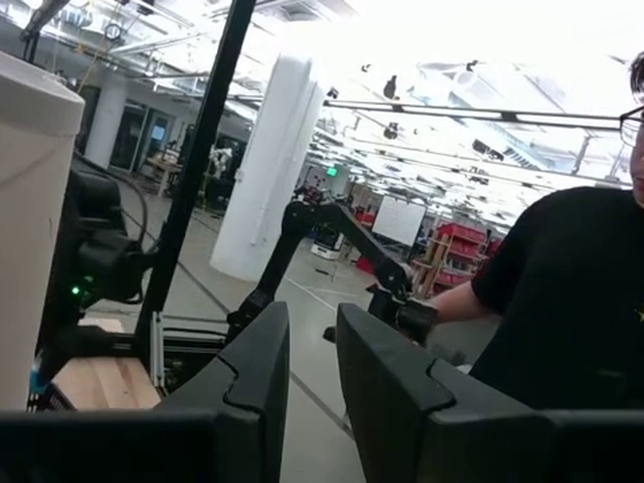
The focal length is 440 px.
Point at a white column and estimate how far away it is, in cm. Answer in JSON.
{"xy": [281, 134], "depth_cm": 352.0}
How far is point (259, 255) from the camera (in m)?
3.696
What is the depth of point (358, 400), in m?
0.085
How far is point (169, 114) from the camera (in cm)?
456.1
